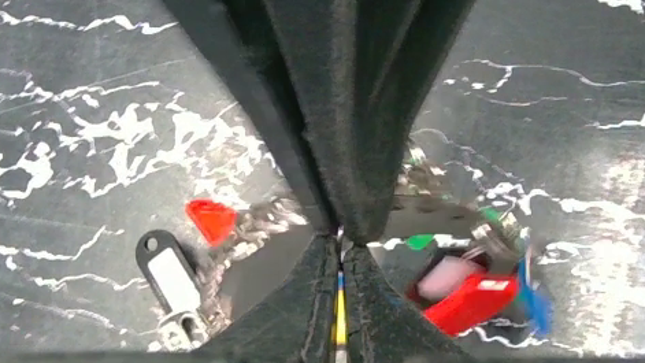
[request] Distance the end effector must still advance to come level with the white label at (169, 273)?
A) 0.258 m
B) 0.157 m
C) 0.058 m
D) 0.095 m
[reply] C
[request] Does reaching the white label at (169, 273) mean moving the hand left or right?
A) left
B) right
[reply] A
